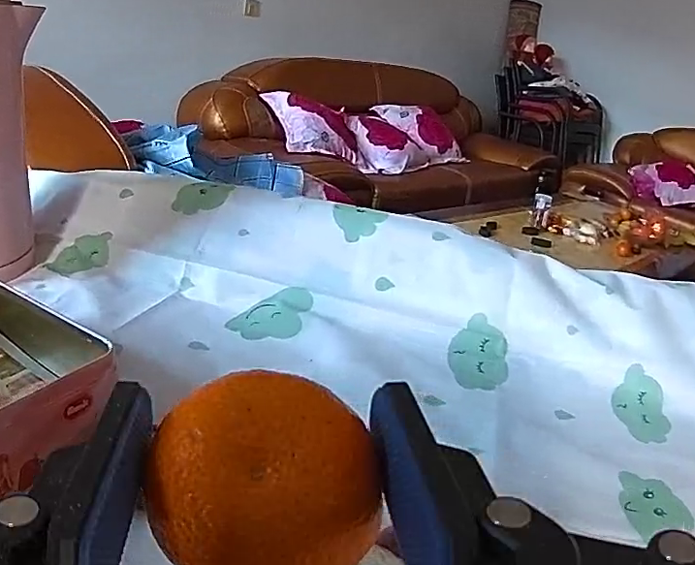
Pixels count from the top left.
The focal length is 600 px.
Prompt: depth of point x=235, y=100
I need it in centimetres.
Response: The estimated depth of point x=235, y=100 from the camera is 255.0 cm.

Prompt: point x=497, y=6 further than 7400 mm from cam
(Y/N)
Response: N

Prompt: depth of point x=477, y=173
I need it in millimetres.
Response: Point x=477, y=173 is at a depth of 3039 mm.

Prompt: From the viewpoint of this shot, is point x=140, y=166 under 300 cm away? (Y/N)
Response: Y

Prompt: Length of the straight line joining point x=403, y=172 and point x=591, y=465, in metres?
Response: A string stretched from point x=403, y=172 to point x=591, y=465 would measure 2.525 m.

